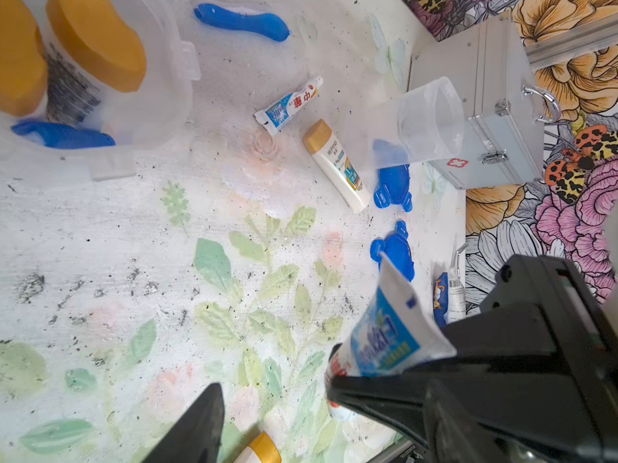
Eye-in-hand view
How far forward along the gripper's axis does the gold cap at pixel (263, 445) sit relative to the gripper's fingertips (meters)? 0.114 m
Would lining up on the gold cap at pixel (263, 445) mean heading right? no
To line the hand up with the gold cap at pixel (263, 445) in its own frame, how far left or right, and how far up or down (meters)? 0.063 m left, then 0.224 m down
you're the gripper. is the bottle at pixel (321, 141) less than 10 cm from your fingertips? no
